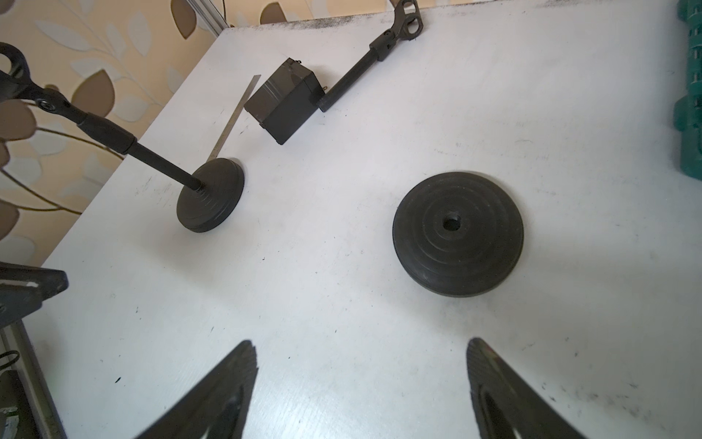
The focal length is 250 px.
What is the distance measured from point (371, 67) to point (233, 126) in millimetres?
262

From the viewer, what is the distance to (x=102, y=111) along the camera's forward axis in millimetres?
533

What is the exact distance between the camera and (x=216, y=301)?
29.9cm

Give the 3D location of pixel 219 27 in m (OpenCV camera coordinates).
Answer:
(-0.358, -0.456, 0.641)

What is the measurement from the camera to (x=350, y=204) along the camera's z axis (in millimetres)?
286

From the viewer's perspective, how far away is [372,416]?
199mm

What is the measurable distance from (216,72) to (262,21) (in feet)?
0.513

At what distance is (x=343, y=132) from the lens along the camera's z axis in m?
0.338

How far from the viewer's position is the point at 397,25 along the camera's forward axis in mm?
357

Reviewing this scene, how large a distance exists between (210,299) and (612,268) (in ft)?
1.298

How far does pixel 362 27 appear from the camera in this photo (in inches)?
16.57

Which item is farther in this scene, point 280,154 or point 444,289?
point 280,154

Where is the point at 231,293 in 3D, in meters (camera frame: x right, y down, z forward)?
(-0.150, 0.088, 0.296)

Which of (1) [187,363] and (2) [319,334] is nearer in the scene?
(2) [319,334]

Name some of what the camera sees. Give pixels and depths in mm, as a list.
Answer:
- finished stand (114, 133): 270 mm
- thin ruler (235, 117): 452 mm

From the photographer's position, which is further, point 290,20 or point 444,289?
point 290,20

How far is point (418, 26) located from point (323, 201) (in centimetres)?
29.0

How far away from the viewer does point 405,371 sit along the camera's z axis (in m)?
0.203
